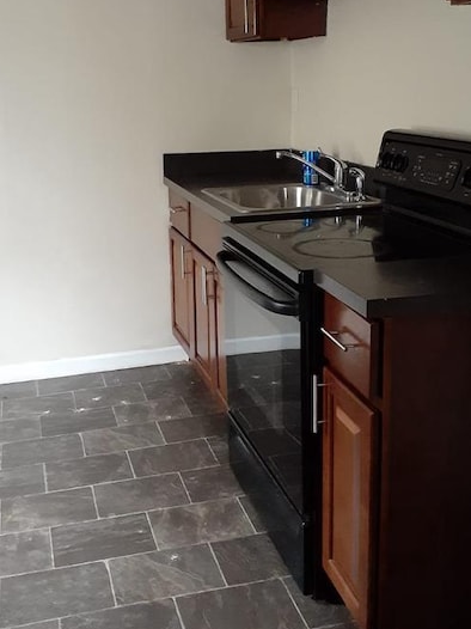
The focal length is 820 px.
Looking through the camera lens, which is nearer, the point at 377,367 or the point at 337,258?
the point at 377,367

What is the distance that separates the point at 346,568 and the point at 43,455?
1.49 meters

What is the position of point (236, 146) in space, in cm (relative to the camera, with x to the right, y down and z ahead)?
(0, -78, 376)

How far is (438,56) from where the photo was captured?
8.01ft

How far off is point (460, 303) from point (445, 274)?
0.18 metres

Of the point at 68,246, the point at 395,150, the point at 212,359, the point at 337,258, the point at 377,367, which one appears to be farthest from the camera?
the point at 68,246

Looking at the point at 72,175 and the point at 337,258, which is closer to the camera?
the point at 337,258

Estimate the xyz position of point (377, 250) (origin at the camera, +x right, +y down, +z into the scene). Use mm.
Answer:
(364, -165, 2084)

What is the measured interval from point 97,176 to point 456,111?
1.80m

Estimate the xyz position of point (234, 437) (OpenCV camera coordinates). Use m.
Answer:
(0.00, 0.40, 2.72)

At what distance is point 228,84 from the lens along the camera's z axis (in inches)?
145

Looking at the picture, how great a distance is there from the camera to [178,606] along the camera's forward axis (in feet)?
7.13

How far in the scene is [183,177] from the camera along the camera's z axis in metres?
3.68

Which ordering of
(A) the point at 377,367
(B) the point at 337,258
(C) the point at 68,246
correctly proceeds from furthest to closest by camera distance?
(C) the point at 68,246 → (B) the point at 337,258 → (A) the point at 377,367

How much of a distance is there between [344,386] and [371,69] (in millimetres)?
1542

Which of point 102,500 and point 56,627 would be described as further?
point 102,500

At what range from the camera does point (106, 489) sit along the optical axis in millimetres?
2791

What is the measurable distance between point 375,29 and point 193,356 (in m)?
1.53

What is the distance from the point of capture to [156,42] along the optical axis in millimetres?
3559

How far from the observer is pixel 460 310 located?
1.64 meters

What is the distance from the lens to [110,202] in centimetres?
369

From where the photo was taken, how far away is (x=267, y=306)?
6.75 feet

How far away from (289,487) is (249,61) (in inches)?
86.5
